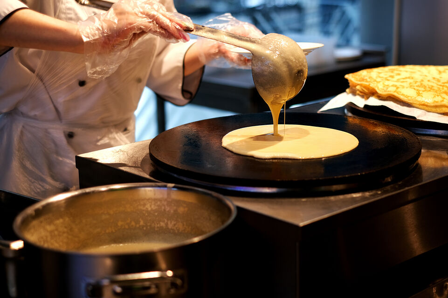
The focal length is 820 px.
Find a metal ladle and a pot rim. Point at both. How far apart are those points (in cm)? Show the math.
Metal ladle: at (265, 50), depth: about 124.2 cm
Pot rim: at (118, 188), depth: about 108.0 cm
Difference across the image: about 27.0 cm
Depth difference = 124.2 - 108.0 = 16.2 cm
Straight-line distance = sqrt(difference across the image^2 + depth difference^2) = sqrt(27.0^2 + 16.2^2) = 31.5 cm
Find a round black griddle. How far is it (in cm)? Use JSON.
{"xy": [283, 173], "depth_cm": 110.7}
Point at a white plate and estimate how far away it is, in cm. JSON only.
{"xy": [302, 45], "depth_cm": 146.6}
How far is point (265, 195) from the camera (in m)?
1.086
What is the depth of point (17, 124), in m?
1.467
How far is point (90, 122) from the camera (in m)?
1.519
